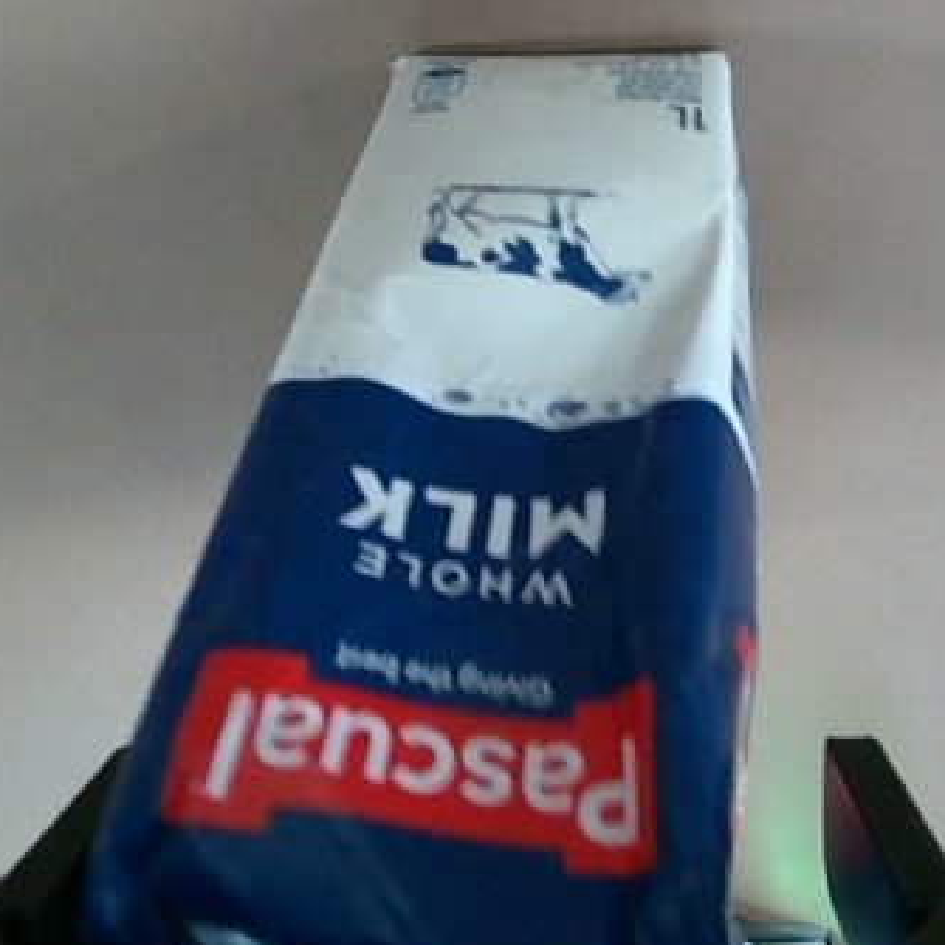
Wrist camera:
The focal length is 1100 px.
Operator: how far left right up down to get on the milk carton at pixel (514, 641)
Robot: 0.3 centimetres to the right and 3.0 centimetres up in the gripper frame.
